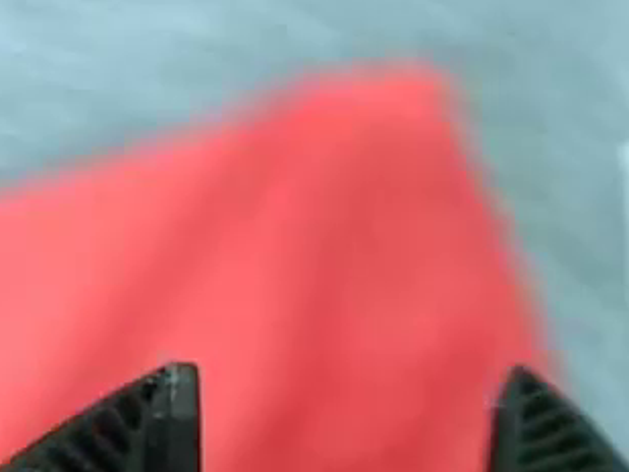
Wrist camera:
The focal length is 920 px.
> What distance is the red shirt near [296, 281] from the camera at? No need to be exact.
~0.22 metres
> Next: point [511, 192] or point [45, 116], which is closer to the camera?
Point [45, 116]
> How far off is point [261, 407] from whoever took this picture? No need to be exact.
~0.22 metres
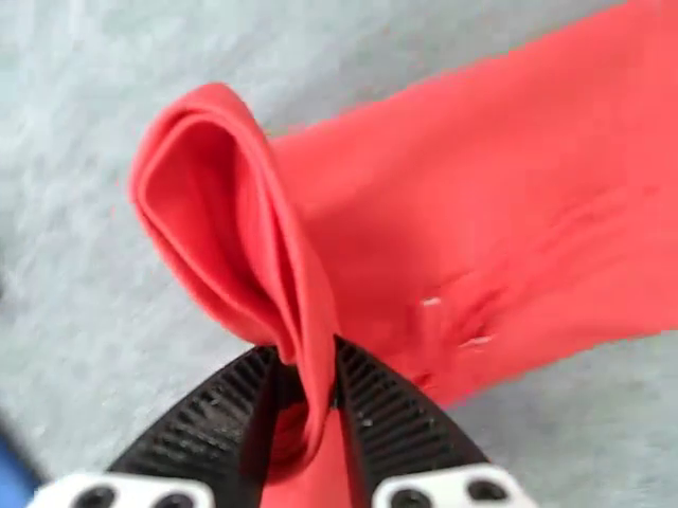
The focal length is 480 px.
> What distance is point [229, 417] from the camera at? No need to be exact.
~0.09 metres
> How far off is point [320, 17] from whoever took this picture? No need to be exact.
~0.20 metres
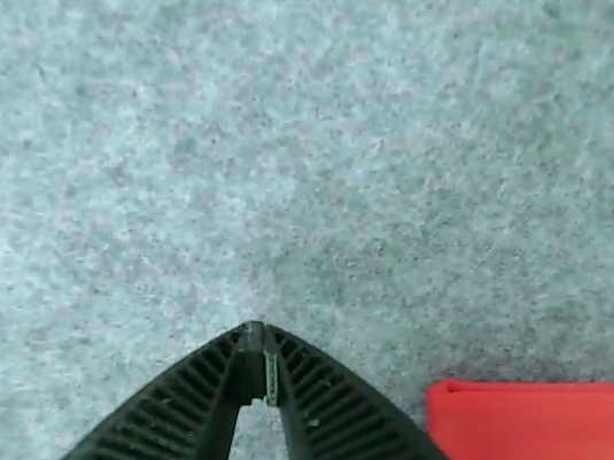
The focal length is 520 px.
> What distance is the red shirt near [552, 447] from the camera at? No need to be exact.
~0.14 metres
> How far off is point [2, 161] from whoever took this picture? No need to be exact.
~0.12 metres
